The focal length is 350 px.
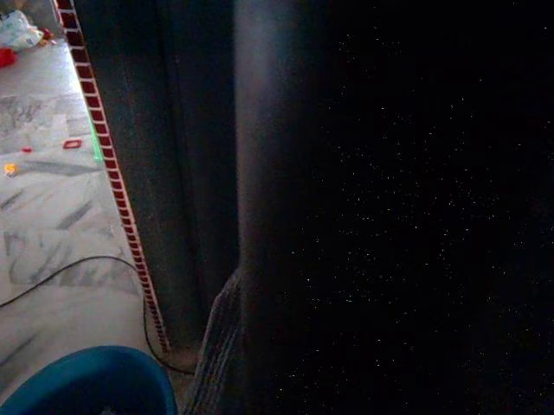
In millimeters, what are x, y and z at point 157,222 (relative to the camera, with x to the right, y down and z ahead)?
(-209, 30, 607)

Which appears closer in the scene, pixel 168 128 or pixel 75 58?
pixel 75 58

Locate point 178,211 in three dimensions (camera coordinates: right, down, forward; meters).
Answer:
(-0.171, 0.011, 0.604)

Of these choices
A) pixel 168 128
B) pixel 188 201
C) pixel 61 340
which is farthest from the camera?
pixel 61 340

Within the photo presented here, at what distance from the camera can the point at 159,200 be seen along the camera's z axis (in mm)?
579

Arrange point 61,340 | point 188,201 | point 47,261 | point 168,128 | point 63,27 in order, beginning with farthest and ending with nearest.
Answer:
point 47,261, point 61,340, point 188,201, point 168,128, point 63,27

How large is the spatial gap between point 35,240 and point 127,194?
0.81m

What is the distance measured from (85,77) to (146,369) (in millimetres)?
480

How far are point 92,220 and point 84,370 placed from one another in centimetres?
72.1

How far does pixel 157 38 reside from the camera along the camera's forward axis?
424mm

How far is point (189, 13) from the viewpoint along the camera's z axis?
0.40 meters

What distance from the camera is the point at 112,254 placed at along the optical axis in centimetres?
110.5

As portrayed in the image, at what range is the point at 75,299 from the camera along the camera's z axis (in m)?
0.97

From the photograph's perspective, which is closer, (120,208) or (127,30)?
(127,30)

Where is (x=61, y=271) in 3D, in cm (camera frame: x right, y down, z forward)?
(-64.8, 19.7, 104.5)

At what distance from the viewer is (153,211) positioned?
0.59 m

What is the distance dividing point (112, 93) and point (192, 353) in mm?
633

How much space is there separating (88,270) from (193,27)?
0.89 meters

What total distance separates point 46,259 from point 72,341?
1.069 feet

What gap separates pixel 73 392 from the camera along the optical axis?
0.61 meters

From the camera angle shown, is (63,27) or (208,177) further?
(208,177)

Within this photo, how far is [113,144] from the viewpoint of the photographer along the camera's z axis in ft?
1.63

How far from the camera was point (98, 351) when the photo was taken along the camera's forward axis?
2.036 feet
